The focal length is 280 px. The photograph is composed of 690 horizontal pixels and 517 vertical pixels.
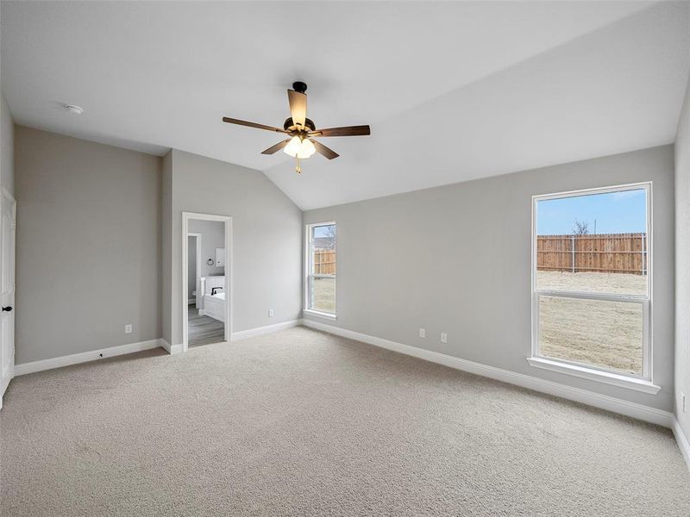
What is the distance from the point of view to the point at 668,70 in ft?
6.29

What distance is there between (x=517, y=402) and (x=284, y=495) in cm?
233

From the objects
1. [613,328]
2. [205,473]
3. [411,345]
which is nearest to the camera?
[205,473]

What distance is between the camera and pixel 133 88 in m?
2.61

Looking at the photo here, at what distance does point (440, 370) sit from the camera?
3.60 meters

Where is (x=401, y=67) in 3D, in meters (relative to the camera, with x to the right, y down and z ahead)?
(0.45, -1.52, 2.25)

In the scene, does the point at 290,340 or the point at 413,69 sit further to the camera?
the point at 290,340

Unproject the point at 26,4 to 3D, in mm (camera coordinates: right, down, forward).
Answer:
(-1979, -1577, 1756)

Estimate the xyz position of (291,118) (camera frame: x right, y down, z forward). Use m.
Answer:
(-0.44, -1.17, 2.35)

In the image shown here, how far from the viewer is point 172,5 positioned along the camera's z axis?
68.4 inches

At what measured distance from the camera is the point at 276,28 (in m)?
1.90

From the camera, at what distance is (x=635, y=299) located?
8.44 ft

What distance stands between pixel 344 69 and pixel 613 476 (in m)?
3.47

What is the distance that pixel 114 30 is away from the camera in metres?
1.94

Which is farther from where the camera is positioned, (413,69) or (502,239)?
(502,239)

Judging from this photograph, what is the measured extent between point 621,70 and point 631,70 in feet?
0.19

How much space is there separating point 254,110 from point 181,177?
75.9 inches

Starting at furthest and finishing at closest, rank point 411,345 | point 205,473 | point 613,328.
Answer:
point 411,345 → point 613,328 → point 205,473

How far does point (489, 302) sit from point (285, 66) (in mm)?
3245

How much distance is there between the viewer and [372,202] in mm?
4664

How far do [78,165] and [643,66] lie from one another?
587cm

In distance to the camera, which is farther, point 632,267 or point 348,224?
point 348,224

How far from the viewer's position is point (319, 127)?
10.8 ft
